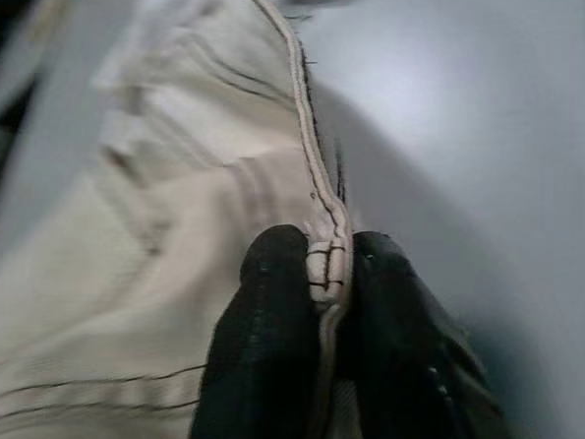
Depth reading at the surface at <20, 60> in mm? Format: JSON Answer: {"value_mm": 823}
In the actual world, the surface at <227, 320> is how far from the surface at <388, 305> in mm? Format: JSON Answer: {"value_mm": 25}
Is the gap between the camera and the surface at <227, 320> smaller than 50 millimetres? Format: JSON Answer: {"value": false}
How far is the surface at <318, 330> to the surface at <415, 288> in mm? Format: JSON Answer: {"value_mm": 17}
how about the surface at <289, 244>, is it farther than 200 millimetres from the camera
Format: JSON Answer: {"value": false}
